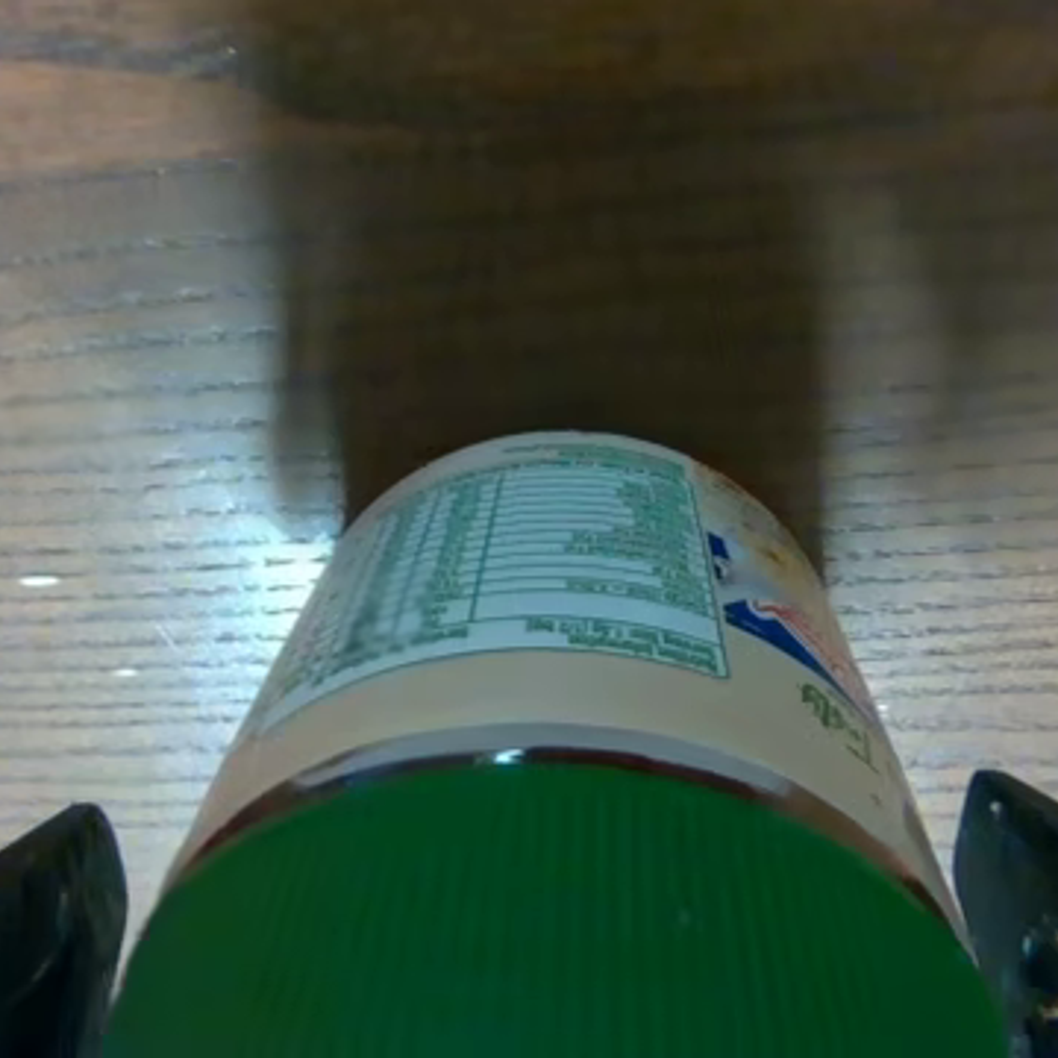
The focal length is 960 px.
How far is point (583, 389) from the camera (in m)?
0.114
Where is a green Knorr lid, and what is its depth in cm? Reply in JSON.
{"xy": [504, 909], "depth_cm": 5.4}
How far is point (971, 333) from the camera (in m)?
0.107
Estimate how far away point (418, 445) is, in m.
0.119
